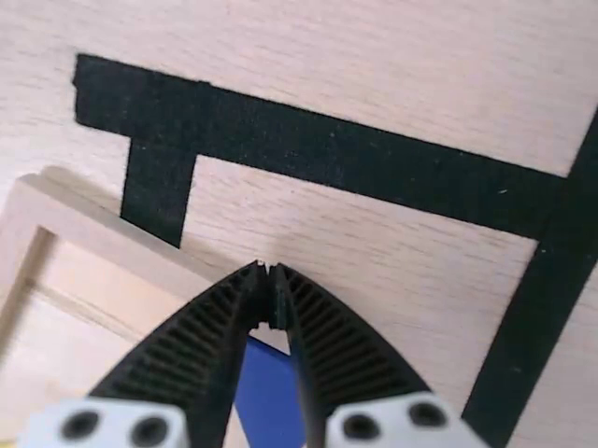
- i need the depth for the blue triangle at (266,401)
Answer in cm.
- 13.9 centimeters from the camera.
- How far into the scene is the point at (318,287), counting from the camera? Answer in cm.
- 11.4 centimeters or so.
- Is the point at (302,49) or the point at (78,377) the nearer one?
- The point at (302,49) is in front.
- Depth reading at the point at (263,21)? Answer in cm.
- 11.0 centimeters, roughly.
